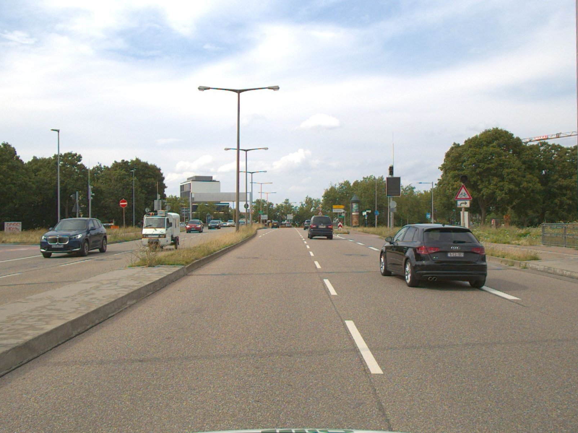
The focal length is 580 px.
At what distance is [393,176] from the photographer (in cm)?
5307

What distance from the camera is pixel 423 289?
12.8 meters

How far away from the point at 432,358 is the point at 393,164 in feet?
157

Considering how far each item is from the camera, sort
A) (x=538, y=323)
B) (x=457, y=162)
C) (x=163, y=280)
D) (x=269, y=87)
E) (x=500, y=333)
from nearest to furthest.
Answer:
(x=500, y=333) → (x=538, y=323) → (x=163, y=280) → (x=269, y=87) → (x=457, y=162)

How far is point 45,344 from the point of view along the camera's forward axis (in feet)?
20.7

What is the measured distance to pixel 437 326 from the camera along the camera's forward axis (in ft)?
27.9

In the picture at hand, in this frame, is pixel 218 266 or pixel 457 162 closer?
pixel 218 266

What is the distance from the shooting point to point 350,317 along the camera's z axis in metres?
9.06

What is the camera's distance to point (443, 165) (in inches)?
2863

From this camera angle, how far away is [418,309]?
10.0 metres

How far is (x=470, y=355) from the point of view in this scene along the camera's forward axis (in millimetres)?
6694

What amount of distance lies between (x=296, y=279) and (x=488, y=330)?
6.85 meters

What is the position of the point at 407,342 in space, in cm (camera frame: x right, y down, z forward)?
(147, 149, 728)

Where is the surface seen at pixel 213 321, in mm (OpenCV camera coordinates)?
(-1116, 1476, 8578)

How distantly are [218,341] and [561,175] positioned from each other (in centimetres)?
7647

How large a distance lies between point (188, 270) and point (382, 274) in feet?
17.3

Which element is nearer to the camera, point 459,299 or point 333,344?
point 333,344

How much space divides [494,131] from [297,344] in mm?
69978

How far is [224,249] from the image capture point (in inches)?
960

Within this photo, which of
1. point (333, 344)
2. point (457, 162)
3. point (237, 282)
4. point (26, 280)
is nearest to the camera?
point (333, 344)

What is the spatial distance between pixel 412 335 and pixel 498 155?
216 ft

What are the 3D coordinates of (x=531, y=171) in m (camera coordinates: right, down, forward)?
(29.79, -5.27, 72.27)

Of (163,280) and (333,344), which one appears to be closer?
(333,344)
